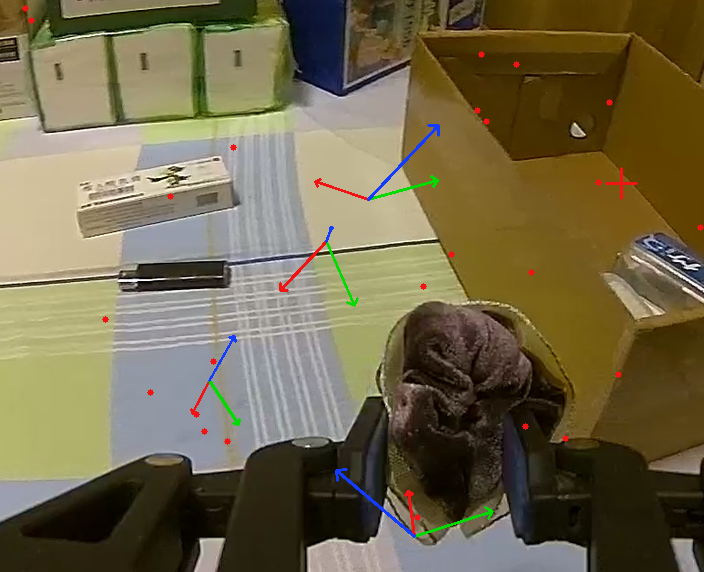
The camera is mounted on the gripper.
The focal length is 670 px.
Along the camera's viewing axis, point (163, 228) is 514 millimetres out.
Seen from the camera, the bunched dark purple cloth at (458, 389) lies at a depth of 142 millimetres.
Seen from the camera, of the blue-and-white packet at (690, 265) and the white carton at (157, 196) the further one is the white carton.
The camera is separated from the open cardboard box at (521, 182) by 349 millimetres.
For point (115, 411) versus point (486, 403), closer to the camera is point (486, 403).
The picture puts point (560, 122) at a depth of 586 millimetres.
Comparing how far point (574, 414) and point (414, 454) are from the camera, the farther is point (574, 414).
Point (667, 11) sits 934 millimetres from the camera.
